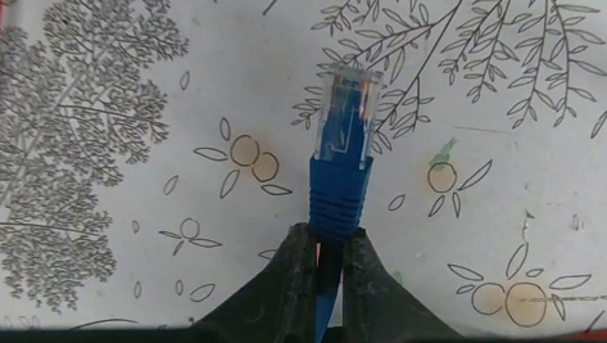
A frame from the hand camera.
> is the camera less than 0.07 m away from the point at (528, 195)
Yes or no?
no
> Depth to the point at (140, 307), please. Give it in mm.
187 mm
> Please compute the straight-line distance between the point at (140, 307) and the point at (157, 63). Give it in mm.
80 mm
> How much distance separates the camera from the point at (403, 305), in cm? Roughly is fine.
9 cm
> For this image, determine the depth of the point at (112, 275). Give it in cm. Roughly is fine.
19 cm
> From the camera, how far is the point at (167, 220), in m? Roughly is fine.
0.18 m
